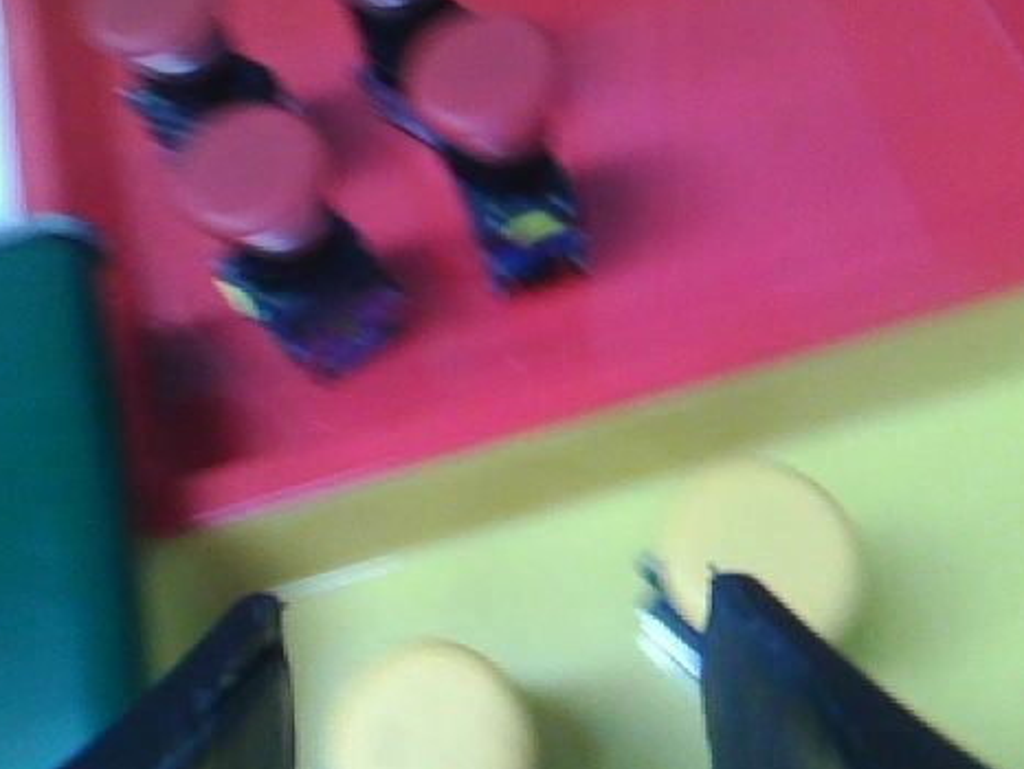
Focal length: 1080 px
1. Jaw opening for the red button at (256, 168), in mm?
36 millimetres
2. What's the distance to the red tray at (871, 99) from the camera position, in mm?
338 millimetres
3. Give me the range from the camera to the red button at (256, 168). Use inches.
10.2 inches
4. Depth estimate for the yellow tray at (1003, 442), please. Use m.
0.291 metres
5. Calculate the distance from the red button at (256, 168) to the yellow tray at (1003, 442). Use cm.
20.7 centimetres
